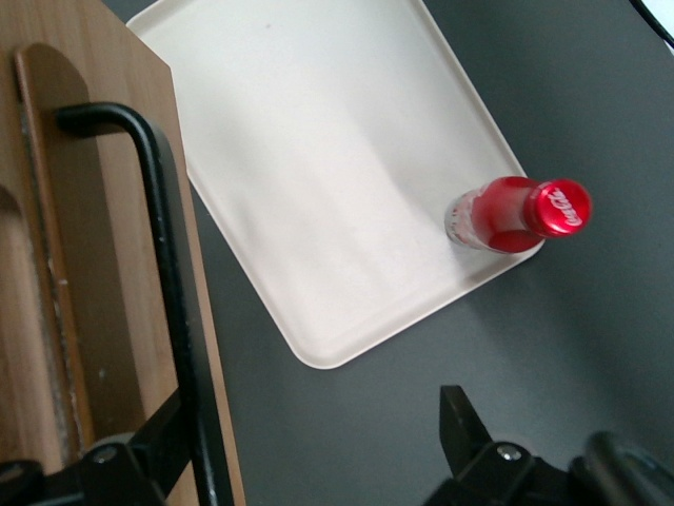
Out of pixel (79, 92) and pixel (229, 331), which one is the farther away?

Pixel (229, 331)

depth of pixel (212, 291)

About 40.4 cm

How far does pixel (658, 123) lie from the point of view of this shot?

About 37.0 cm

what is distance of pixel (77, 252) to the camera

About 13.0 cm

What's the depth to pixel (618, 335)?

About 38.3 cm

